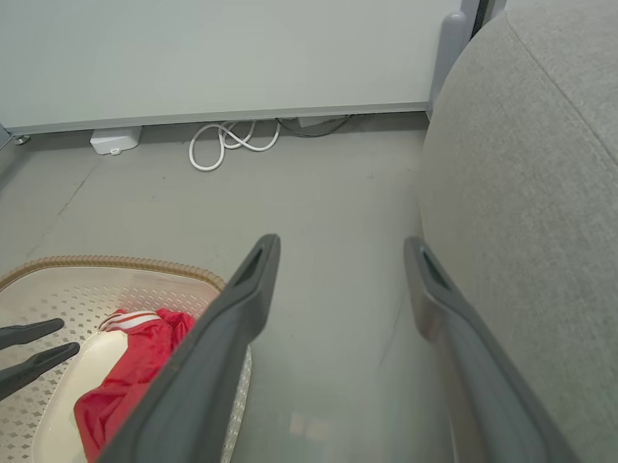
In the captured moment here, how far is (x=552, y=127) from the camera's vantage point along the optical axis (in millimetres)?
159

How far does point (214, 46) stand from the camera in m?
0.560

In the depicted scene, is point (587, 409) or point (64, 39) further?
point (64, 39)

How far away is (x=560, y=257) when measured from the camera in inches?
5.24

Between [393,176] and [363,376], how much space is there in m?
0.374

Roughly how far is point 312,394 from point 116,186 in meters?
0.572

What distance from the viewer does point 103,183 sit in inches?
27.27

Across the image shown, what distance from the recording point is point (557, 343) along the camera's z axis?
0.125 metres

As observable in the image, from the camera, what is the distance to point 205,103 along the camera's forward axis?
0.652 metres

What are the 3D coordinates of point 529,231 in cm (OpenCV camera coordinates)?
(11.7, 0.0, 15.4)

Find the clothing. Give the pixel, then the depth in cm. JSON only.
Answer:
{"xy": [127, 373], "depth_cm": 37.4}

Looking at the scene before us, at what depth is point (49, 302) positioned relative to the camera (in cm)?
39.8

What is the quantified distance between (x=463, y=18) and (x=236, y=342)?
61.6cm

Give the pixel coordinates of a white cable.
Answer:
(224, 139)

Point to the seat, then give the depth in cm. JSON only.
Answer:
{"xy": [611, 192], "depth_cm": 12.1}

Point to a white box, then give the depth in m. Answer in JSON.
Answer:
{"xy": [115, 141], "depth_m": 0.742}

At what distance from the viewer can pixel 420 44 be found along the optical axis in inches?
20.69

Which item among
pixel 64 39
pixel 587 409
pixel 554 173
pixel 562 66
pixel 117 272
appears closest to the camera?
pixel 587 409

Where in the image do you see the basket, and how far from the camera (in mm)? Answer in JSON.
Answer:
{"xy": [102, 264], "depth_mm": 362}

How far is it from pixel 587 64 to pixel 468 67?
4.44 inches

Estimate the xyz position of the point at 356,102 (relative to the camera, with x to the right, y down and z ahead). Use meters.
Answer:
(0.096, -0.260, 0.625)

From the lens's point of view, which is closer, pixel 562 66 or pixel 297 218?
pixel 562 66
